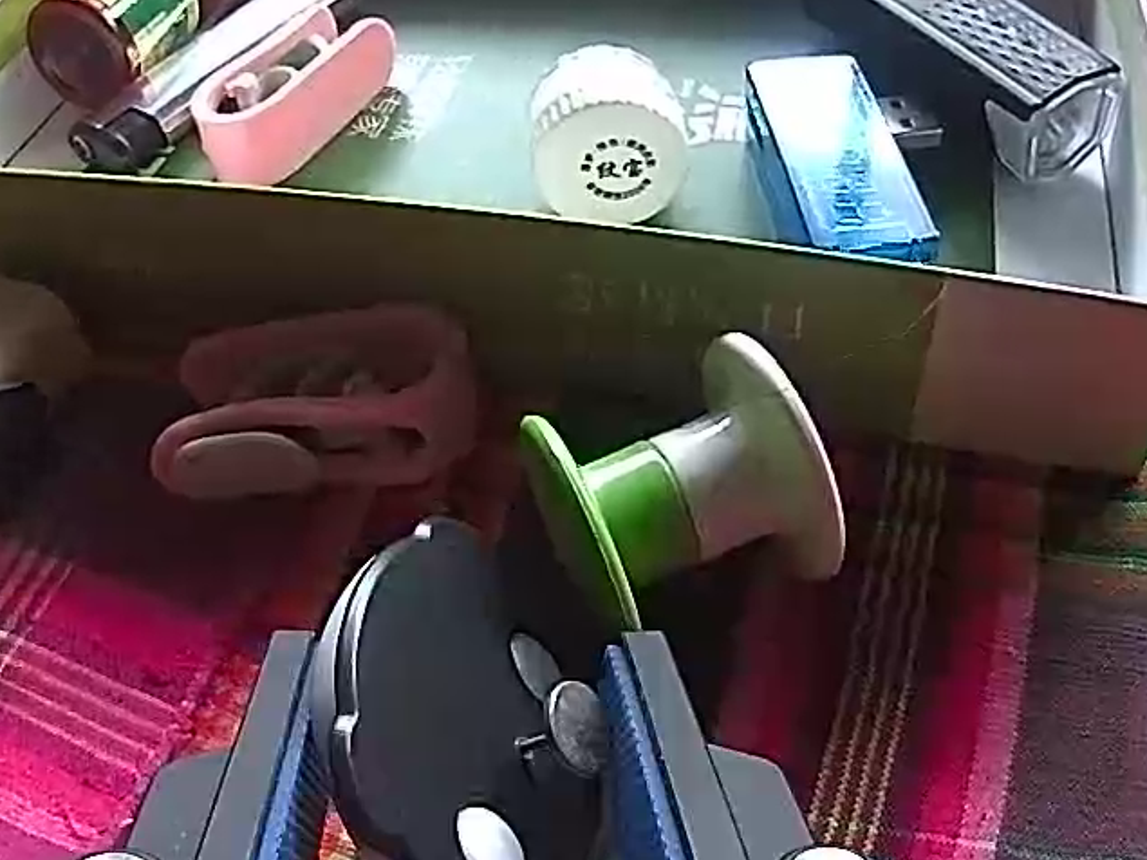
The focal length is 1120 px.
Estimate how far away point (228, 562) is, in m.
0.164
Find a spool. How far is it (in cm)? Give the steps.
Location: (737, 476)
Opposite edges: (549, 539), (820, 439)
Size in the image = sqrt((820 - 549)^2 + (539 - 439)^2) = 289 px
Real size ≈ 3.3 cm
Distance from the camera = focal length * real size / size in the image = 1120 * 3.3 / 289 = 12.8 cm
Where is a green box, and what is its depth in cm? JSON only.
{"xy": [1059, 329], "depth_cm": 12.8}
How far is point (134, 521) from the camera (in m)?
0.173
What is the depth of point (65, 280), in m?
0.196
